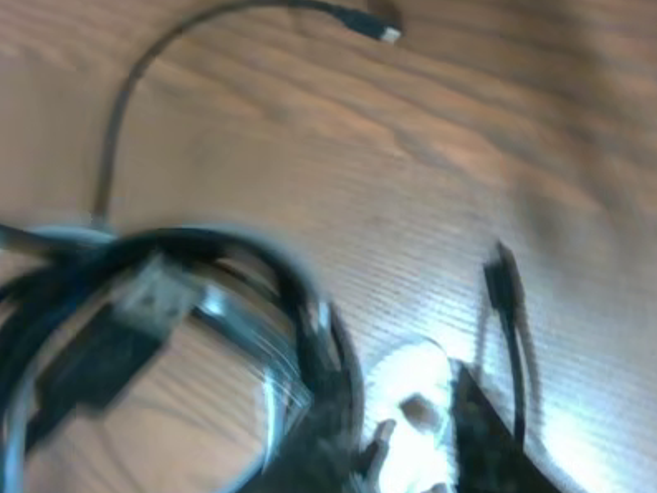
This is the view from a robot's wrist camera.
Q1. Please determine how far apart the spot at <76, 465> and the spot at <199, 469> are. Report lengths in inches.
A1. 4.6 in

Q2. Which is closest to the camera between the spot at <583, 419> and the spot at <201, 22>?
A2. the spot at <583, 419>

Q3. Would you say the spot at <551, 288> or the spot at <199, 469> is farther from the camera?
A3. the spot at <199, 469>

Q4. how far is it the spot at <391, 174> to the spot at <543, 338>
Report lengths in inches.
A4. 4.0 in

